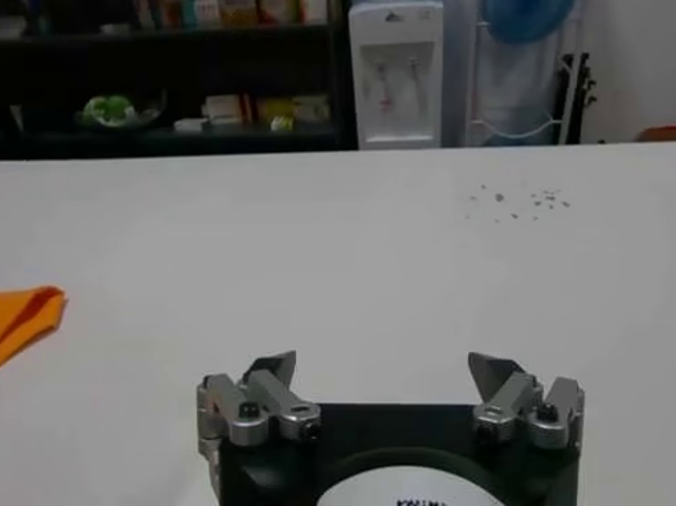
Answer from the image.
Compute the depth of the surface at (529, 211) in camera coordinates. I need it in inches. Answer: 19.2 inches
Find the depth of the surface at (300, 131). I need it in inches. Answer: 70.4 inches
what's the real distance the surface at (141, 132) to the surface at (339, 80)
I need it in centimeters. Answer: 86.3 centimeters
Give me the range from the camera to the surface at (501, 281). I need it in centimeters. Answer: 39.7 centimeters
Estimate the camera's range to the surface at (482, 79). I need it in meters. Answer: 1.808 meters
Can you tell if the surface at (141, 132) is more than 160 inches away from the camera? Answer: nope
